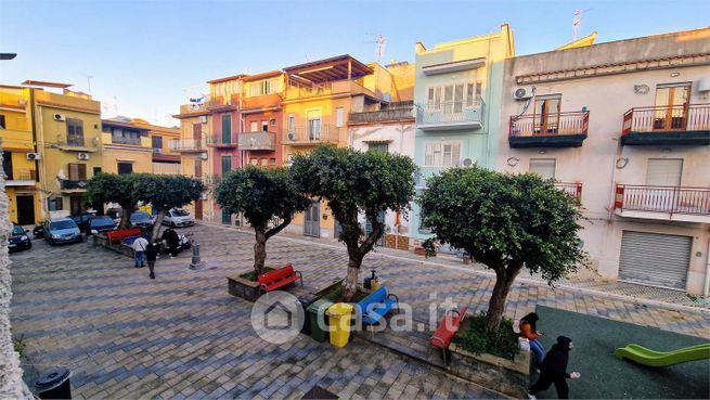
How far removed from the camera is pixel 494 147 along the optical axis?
15070 millimetres

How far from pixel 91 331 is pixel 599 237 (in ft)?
61.4

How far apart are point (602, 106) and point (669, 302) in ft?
26.6

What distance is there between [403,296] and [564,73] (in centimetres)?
1241

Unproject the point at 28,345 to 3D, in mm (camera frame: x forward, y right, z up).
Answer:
(7152, -7904, -3519)

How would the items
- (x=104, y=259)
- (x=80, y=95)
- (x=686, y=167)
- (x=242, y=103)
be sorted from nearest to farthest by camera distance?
(x=686, y=167)
(x=104, y=259)
(x=242, y=103)
(x=80, y=95)

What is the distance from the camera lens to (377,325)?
7.95 metres

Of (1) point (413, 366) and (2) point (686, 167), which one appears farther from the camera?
(2) point (686, 167)

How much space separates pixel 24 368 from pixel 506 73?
1953 cm

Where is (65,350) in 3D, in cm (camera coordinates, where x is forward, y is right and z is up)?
(697, -683, -356)

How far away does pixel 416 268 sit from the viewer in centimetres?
1374

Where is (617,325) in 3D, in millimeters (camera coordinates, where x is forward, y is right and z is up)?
(8766, 7788, -3733)

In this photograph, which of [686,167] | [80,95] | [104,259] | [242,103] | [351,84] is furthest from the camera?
[80,95]

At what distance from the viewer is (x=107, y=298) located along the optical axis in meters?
9.83

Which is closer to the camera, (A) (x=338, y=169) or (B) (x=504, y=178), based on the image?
(B) (x=504, y=178)

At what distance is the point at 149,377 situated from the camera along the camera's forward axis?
6062 mm

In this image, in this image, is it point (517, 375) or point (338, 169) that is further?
point (338, 169)

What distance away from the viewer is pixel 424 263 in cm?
1450

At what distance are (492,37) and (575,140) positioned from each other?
6.50 metres

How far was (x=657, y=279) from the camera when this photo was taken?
40.3 feet

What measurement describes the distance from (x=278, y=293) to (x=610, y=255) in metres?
14.1

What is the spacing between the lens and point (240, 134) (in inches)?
906

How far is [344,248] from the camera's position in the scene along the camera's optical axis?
17.4 metres
